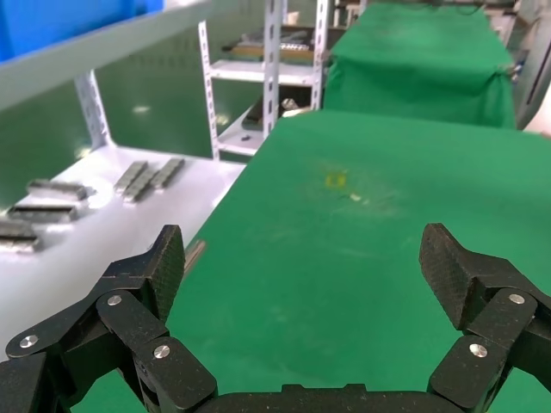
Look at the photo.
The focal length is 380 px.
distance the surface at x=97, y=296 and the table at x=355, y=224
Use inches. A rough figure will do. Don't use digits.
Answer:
eighteen inches
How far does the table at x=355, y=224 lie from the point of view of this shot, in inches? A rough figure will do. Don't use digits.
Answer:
twenty-one inches
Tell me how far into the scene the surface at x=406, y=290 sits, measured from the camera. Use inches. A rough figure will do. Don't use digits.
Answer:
seventeen inches
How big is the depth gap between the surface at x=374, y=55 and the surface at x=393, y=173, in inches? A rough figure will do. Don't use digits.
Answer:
twenty-two inches
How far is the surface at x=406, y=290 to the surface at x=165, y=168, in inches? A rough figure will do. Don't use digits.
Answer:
twenty-two inches
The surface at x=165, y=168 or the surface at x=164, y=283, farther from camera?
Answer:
the surface at x=165, y=168
